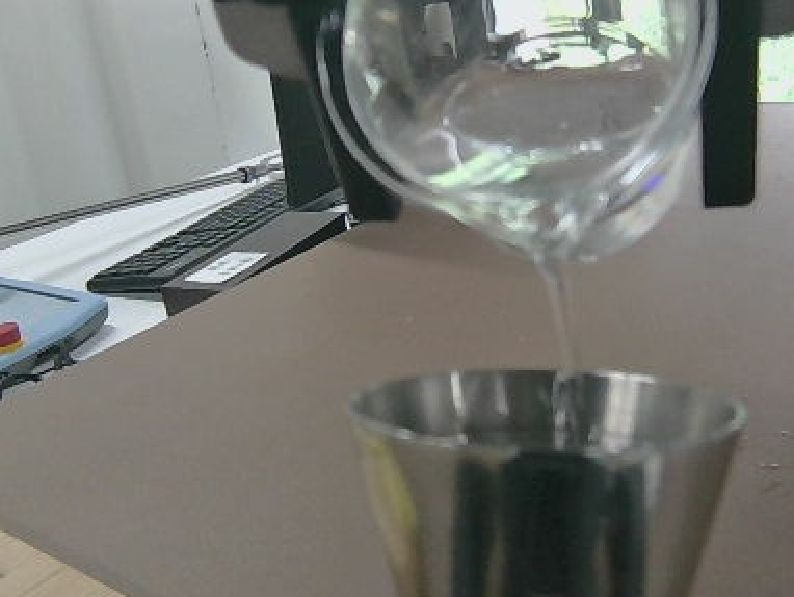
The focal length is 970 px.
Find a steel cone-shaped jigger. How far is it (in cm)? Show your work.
Position in the image: (543, 533)
Endpoints: (387, 550), (699, 550)
Size in pixels = 699 - 387 = 312 px
Physical size: about 3.6 cm
Distance from the camera = focal length * physical size / size in pixels = 970 * 3.6 / 312 = 11.2 cm
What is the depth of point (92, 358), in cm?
71.8
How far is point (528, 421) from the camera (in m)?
0.14
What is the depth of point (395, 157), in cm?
15.2
